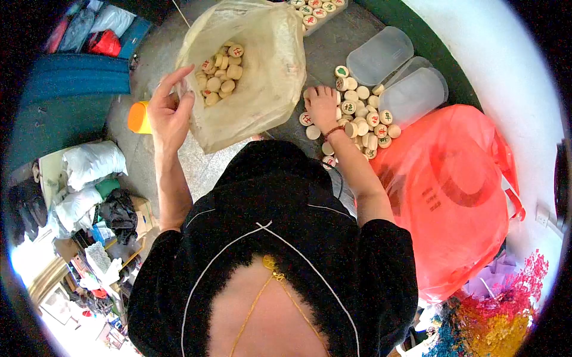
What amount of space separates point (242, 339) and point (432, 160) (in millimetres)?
492

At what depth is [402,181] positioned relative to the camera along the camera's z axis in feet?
1.372

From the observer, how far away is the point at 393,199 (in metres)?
0.427

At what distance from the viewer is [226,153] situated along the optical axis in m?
1.322

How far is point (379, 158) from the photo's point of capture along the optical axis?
48.9 cm

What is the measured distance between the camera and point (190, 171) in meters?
1.391

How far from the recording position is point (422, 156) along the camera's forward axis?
1.222ft

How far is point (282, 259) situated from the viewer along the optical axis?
0.571 feet

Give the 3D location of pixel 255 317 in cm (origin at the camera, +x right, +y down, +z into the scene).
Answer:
(-2.9, 11.3, 12.4)

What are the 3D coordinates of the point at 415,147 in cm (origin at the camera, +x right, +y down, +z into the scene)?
(33.5, -10.2, 39.8)

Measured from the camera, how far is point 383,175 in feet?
1.509

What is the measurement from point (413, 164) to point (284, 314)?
1.494 feet

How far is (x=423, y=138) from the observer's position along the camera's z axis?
37.8cm

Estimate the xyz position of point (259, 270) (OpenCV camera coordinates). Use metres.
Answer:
(-0.029, 0.081, 0.160)
